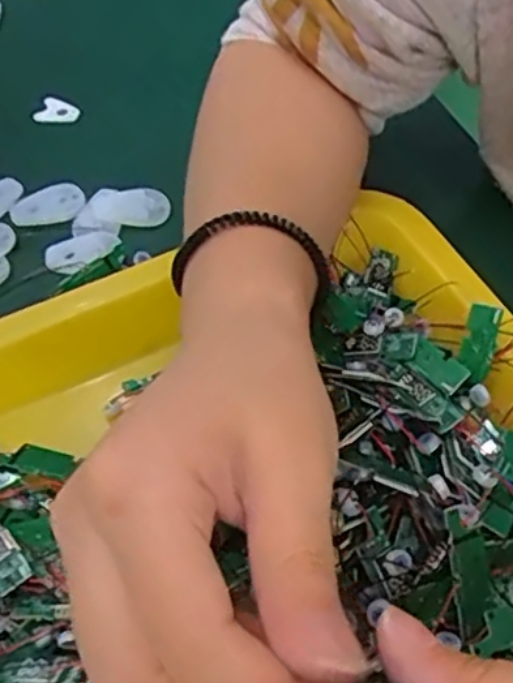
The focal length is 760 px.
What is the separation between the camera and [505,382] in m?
0.279

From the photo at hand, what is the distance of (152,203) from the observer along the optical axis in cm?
38.1

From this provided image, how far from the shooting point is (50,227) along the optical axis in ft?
1.261

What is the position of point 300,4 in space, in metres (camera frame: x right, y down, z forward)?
(0.017, -0.125, 0.289)

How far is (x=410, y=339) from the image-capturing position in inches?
11.49

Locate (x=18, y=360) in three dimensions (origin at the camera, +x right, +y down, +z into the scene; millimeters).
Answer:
(-94, 8, 308)

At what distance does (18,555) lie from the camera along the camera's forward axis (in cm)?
25.6

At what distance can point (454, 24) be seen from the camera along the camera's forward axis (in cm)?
26.8

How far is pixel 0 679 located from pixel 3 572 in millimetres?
34

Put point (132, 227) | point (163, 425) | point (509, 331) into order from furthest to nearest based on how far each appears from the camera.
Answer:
1. point (132, 227)
2. point (509, 331)
3. point (163, 425)

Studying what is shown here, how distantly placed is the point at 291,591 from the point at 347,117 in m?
0.218

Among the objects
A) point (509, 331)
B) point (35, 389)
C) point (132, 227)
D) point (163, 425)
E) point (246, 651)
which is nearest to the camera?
point (246, 651)

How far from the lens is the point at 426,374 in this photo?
0.927ft

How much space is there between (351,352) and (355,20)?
12.2 centimetres

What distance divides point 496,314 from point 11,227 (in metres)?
0.231

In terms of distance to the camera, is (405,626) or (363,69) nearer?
(405,626)

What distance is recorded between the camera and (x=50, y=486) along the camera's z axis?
28.1cm

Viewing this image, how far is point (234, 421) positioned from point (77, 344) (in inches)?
6.26

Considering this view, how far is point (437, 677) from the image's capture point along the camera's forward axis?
0.147 m

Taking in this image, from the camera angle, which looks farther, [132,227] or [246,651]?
[132,227]

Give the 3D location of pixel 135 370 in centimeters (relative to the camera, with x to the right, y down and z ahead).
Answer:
(-5.1, 1.3, 32.5)

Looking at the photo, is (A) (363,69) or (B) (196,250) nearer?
(B) (196,250)

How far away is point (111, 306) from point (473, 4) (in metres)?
0.175
